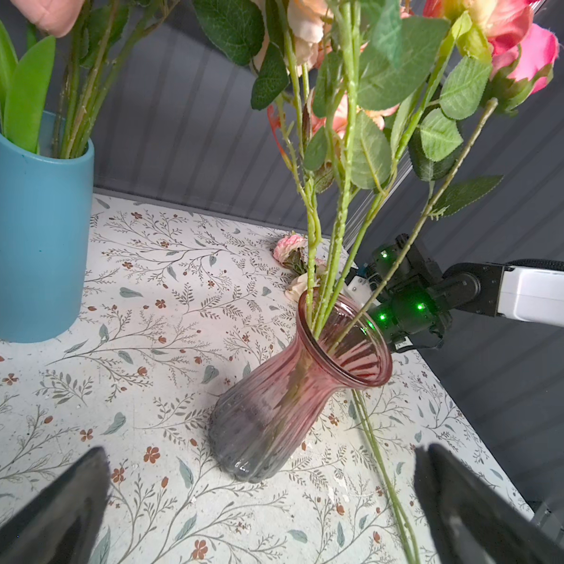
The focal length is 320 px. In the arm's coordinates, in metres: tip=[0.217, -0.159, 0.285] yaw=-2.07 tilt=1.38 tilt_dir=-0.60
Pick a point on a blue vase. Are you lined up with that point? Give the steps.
Blue vase: pixel (34, 191)
Where the gripper would land if lowered vertically: below the image
Error right in the image ~ -0.153 m
Error up in the image ~ 0.189 m
Image right, in the arm's axes = (cos(yaw), sin(yaw)) = (cos(-2.07), sin(-2.07)) = (-0.479, -0.878)
Image up, in the arm's axes = (-sin(yaw), cos(yaw)) = (0.878, -0.479)
Move = error right * image right + error up * image up = -0.153 * (-0.479, -0.878) + 0.189 * (0.878, -0.479) = (0.239, 0.044) m
Goal = tip + move = (0.217, -0.159) + (0.239, 0.044) = (0.456, -0.115) m
Distance to move = sqrt(0.239**2 + 0.044**2) = 0.243 m
Lined up (within 0.02 m)? 0.243 >= 0.02, so no
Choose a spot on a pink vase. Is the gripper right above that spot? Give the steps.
Pink vase: pixel (269, 410)
Where the gripper would land if lowered vertically: below the image
Error right in the image ~ 0.090 m
Error up in the image ~ 0.124 m
Image right, in the arm's axes = (cos(yaw), sin(yaw)) = (cos(-2.07), sin(-2.07)) = (-0.479, -0.878)
Image up, in the arm's axes = (-sin(yaw), cos(yaw)) = (0.878, -0.479)
Move = error right * image right + error up * image up = 0.090 * (-0.479, -0.878) + 0.124 * (0.878, -0.479) = (0.066, -0.138) m
Goal = tip + move = (0.217, -0.159) + (0.066, -0.138) = (0.283, -0.297) m
Distance to move = sqrt(0.066**2 + (-0.138)**2) = 0.153 m
Lined up (within 0.02 m)? 0.153 >= 0.02, so no
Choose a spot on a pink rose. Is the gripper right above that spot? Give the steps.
Pink rose: pixel (538, 45)
Where the gripper would land if lowered vertically: below the image
Error right in the image ~ 0.156 m
Error up in the image ~ 0.258 m
Image right, in the arm's axes = (cos(yaw), sin(yaw)) = (cos(-2.07), sin(-2.07)) = (-0.479, -0.878)
Image up, in the arm's axes = (-sin(yaw), cos(yaw)) = (0.878, -0.479)
Move = error right * image right + error up * image up = 0.156 * (-0.479, -0.878) + 0.258 * (0.878, -0.479) = (0.152, -0.261) m
Goal = tip + move = (0.217, -0.159) + (0.152, -0.261) = (0.369, -0.420) m
Distance to move = sqrt(0.152**2 + (-0.261)**2) = 0.302 m
Lined up (within 0.02 m)? 0.302 >= 0.02, so no
